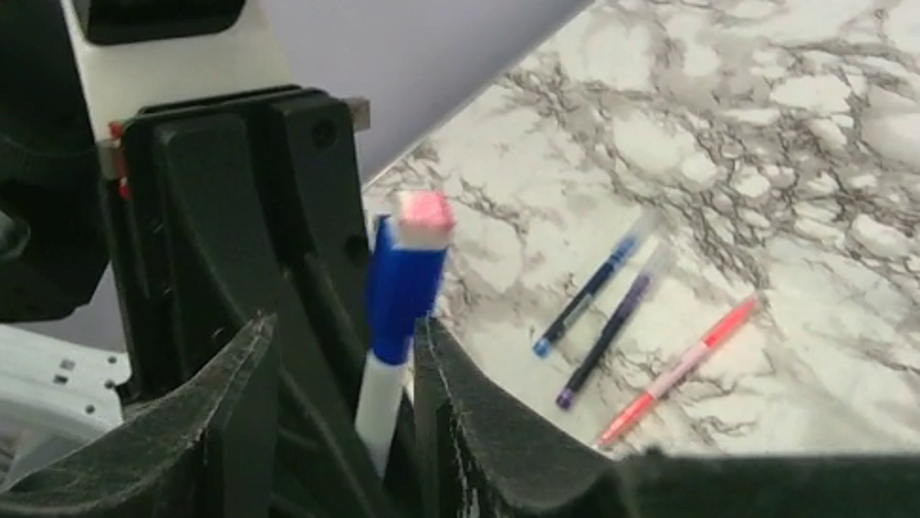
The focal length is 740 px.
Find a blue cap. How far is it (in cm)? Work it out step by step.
Pixel: (403, 273)
Opposite edges: (366, 287), (436, 297)
Span in pixels = √((436 - 366)² + (297 - 287)²) = 71 px
Physical span ≈ 1.4 cm
Depth = focal length × physical span / span in pixels = 740 × 1.4 / 71 = 14.6 cm
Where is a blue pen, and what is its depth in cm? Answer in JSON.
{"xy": [647, 224], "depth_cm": 56.2}
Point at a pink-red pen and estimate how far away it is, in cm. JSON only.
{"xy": [739, 314], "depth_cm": 47.8}
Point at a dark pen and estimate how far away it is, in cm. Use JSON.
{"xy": [656, 267], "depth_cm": 53.1}
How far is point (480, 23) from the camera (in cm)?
78.2
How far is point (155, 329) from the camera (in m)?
0.208
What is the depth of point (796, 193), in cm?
51.9
